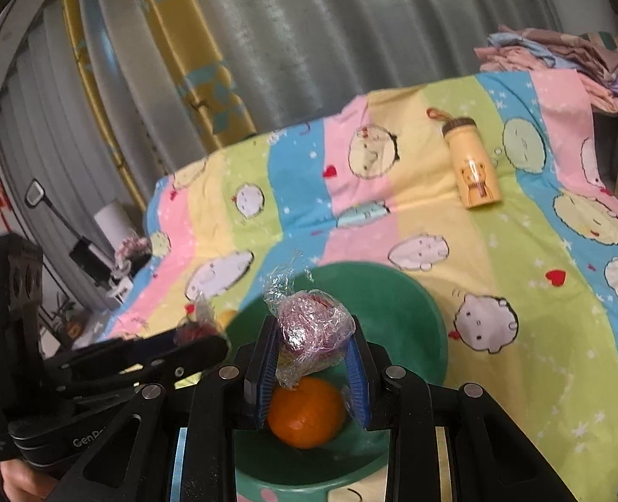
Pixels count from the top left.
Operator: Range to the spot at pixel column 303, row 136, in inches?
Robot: Roughly 19.5 in.
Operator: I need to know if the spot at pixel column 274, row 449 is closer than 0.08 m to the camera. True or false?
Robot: False.
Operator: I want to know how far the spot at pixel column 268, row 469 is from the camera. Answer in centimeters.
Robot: The depth is 13.9 cm.
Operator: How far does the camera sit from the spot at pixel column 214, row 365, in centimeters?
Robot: Roughly 14.5 cm.
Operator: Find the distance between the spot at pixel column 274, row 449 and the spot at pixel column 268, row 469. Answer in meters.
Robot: roughly 0.034 m
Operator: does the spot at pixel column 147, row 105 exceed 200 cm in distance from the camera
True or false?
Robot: False.
